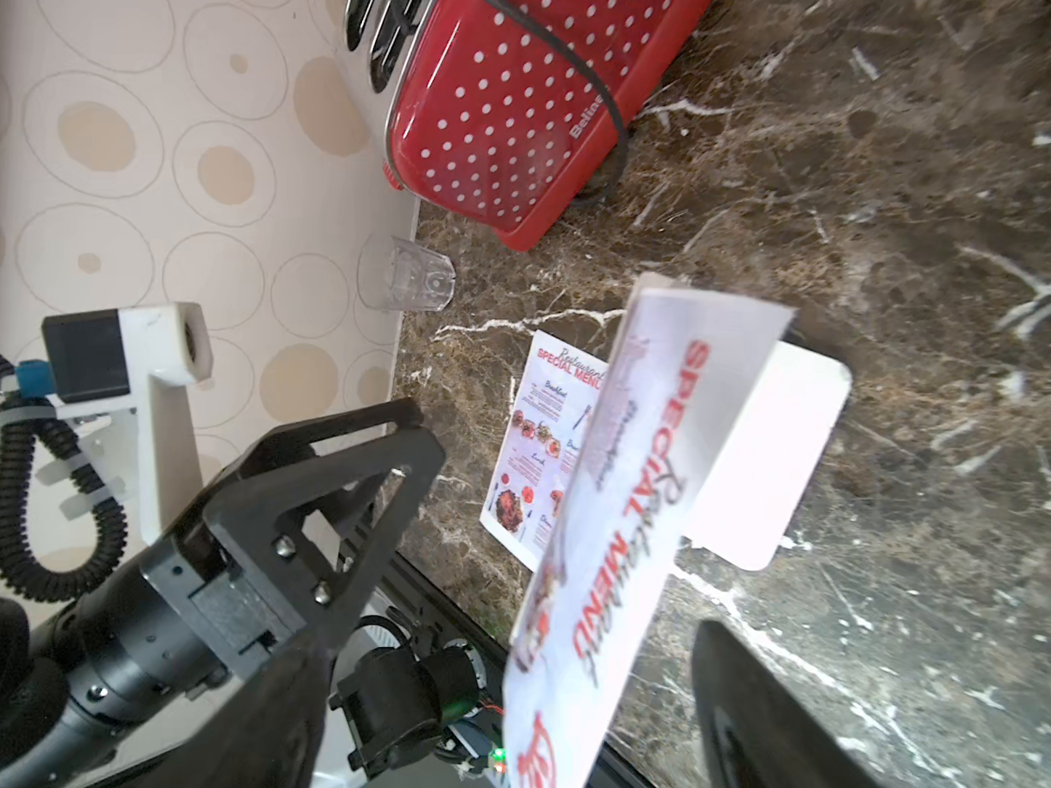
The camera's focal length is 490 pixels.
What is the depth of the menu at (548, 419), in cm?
48.1
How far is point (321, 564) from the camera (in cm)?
17.8
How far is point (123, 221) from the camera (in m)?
0.493
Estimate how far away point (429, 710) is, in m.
0.457
